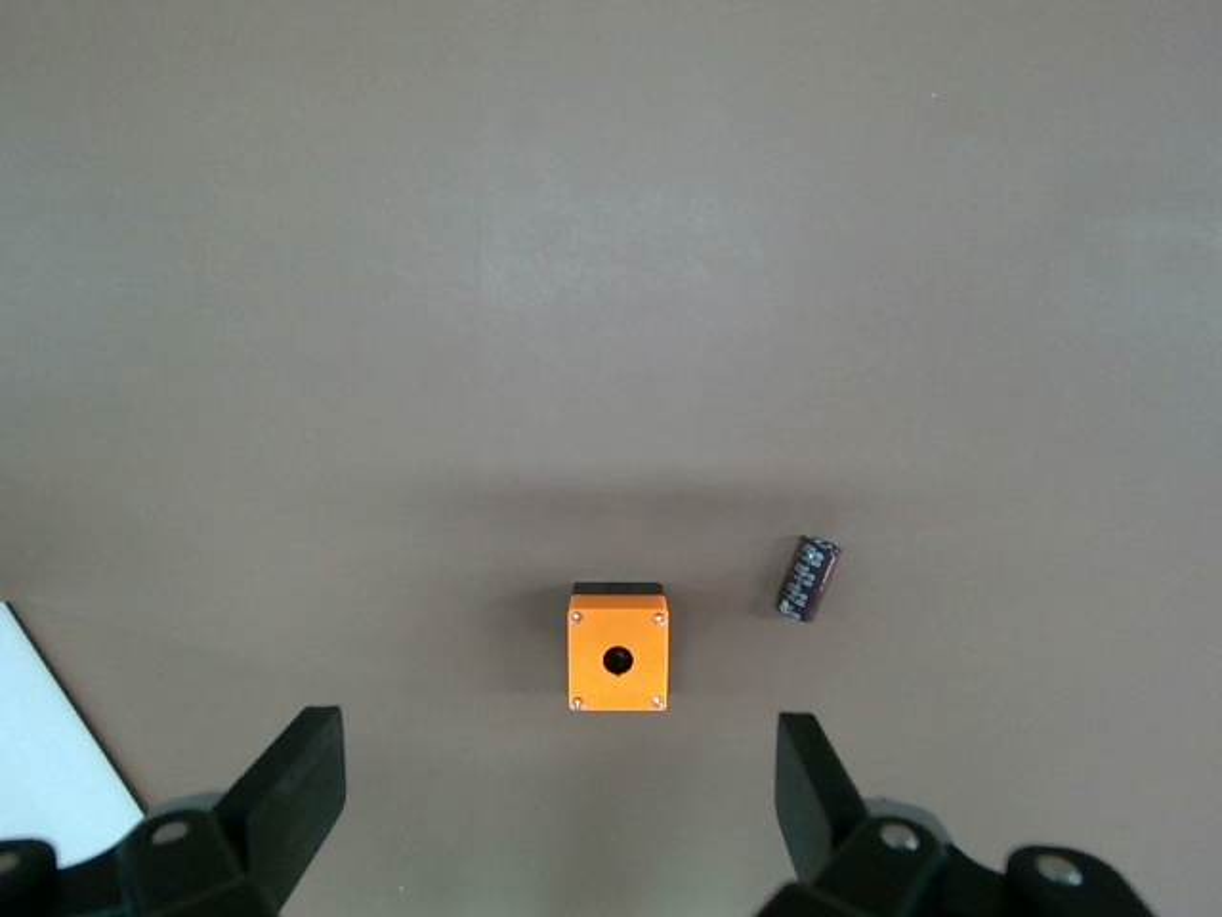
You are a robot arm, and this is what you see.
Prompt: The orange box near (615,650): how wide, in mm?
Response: Around 73 mm across.

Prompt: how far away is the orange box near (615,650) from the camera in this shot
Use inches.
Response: The camera is 21.3 in from the orange box near (615,650).

